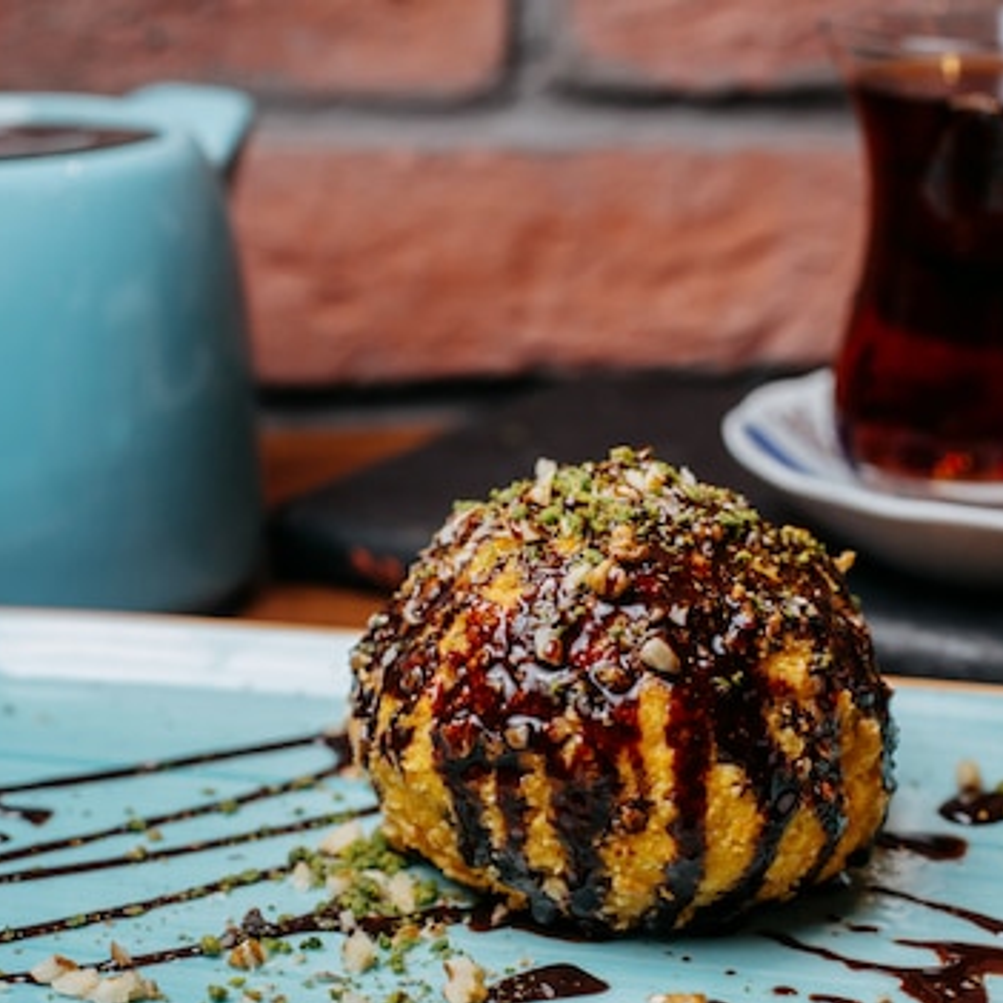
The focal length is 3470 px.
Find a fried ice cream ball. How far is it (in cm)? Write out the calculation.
Pixel: (624, 701)
Endpoints: (355, 655), (887, 747)
Size in pixels = √((887 − 355)² + (747 − 655)²) = 540 px
Real size ≈ 8.5 cm
Depth = focal length × real size / size in pixels = 3470 × 8.5 / 540 = 54.6 cm
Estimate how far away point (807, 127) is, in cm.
82.7
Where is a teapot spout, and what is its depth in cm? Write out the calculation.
Pixel: (198, 115)
Endpoints: (130, 92), (247, 132)
Size in pixels = √((247 − 130)² + (132 − 92)²) = 124 px
Real size ≈ 2.5 cm
Depth = focal length × real size / size in pixels = 3470 × 2.5 / 124 = 70.0 cm
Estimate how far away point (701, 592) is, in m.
0.548
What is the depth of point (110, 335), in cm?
66.1
